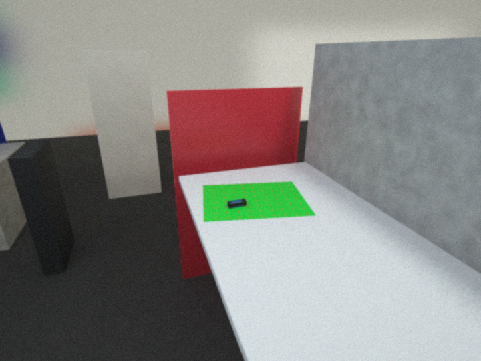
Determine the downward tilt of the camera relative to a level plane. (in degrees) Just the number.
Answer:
23
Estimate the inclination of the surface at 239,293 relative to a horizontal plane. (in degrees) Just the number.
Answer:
0
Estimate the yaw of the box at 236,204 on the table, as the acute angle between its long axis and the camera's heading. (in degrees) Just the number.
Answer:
68
